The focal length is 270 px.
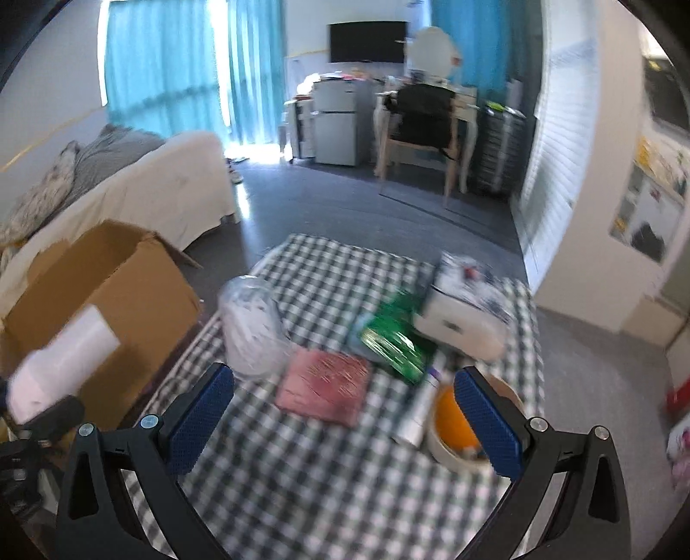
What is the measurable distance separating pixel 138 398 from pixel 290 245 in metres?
0.293

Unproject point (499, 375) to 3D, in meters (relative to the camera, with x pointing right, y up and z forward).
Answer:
(0.158, -0.089, 0.228)

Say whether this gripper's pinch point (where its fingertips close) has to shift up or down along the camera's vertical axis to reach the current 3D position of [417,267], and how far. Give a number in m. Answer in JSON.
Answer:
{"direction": "up", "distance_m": 0.065}

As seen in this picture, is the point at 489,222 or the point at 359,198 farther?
the point at 359,198

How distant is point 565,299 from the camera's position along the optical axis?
87.4 centimetres

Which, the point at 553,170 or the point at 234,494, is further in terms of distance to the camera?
the point at 553,170

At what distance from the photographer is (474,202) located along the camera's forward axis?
1.696m

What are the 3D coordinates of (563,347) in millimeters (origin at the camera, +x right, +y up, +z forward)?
(896, -239, 794)

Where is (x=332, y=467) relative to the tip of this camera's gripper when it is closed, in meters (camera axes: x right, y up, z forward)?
(-0.010, -0.104, 0.046)

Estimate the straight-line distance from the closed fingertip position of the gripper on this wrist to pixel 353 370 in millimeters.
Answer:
115

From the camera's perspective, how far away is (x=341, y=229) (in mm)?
1420

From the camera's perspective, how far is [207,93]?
2.212 meters

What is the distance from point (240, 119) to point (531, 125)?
3.133 m

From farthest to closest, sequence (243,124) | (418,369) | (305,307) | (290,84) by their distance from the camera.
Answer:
1. (243,124)
2. (290,84)
3. (305,307)
4. (418,369)

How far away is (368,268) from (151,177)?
112.7 centimetres

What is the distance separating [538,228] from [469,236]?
1.340 ft

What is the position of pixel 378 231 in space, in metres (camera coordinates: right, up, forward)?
(0.183, 0.307, 1.391)

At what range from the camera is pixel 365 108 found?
1.942m

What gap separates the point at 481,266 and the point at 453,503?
0.218 m

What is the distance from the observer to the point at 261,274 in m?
0.349

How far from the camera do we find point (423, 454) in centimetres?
18.1

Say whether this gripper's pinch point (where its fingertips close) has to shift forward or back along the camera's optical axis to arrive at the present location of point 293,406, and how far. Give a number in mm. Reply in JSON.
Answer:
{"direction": "forward", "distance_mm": 83}

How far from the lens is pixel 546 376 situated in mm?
719

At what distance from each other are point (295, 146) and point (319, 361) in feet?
8.130

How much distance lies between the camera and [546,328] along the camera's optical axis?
0.876 metres

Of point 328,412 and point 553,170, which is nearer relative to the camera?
point 328,412

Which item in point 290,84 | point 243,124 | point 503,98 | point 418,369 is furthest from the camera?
point 243,124
